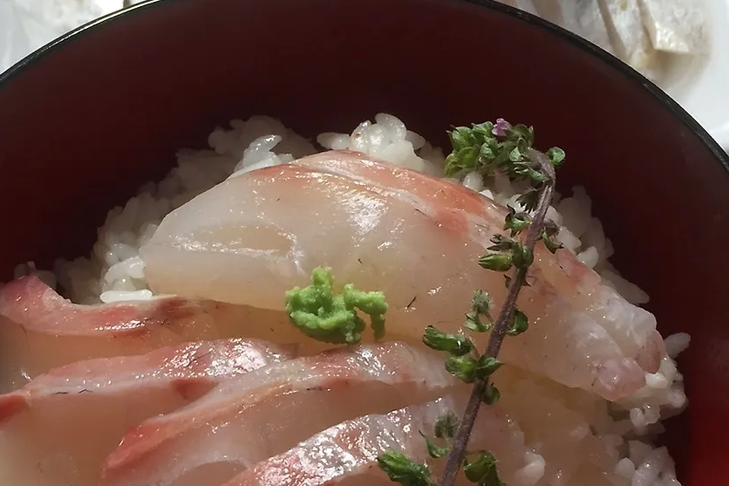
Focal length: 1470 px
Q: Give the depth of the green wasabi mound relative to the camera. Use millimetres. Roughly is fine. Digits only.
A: 220
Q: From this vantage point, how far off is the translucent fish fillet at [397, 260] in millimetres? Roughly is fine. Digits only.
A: 226
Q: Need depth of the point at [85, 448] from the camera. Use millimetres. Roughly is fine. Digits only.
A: 223
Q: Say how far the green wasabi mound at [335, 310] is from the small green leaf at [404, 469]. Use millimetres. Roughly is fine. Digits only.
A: 35
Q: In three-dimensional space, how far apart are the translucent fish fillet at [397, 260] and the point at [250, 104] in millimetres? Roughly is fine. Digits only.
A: 68
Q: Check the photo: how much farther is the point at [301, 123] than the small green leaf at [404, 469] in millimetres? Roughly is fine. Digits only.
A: 90
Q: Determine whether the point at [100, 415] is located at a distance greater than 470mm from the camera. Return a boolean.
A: False
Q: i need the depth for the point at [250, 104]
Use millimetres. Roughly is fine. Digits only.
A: 280
